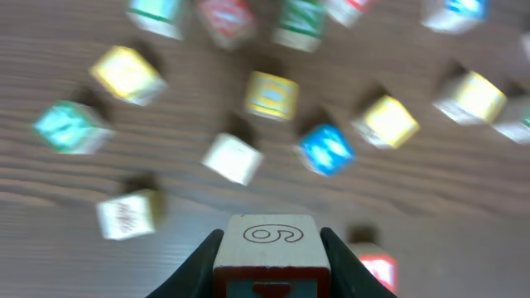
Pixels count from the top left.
Input: If the arms must not cross, with one working from the image's left and the other from its right, which object goes to the left arm, the green-framed cube seen at (299,33) or the pineapple-picture block seen at (70,127)?
(1) the green-framed cube
(2) the pineapple-picture block
Output: 2
Input: If the photo were flipped upside down, which of the green-framed cube seen at (299,33) or the pineapple-picture block seen at (70,127) would end up nearer the bottom edge?
(1) the pineapple-picture block
(2) the green-framed cube
Output: 2
Input: Consider two statements: the green-framed cube seen at (299,33) is to the right of the pineapple-picture block seen at (70,127), and the green-framed cube seen at (299,33) is to the left of the pineapple-picture block seen at (70,127). Which statement fails, the second claim or the first claim?
(1) the second claim
(2) the first claim
Output: 1
Input: If a banner gradually covered the image from the top down, which of the pineapple-picture block seen at (70,127) or the green-framed cube seen at (299,33) would be hidden first?
(1) the green-framed cube
(2) the pineapple-picture block
Output: 1
